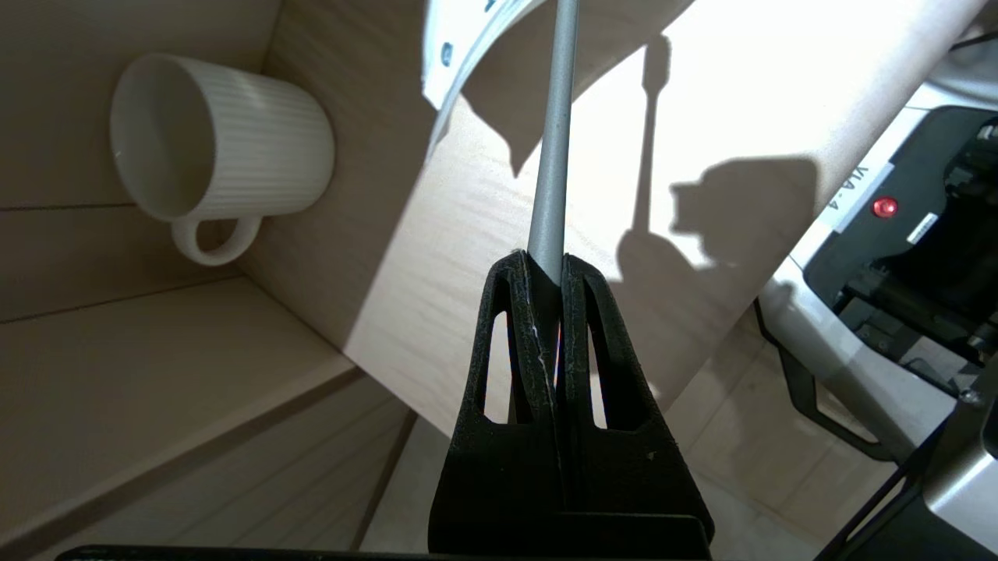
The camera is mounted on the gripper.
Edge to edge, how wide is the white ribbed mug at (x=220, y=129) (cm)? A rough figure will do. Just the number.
12
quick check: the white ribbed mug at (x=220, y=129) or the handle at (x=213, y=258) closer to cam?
white ribbed mug
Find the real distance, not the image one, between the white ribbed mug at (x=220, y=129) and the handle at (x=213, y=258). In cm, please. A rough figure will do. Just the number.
10
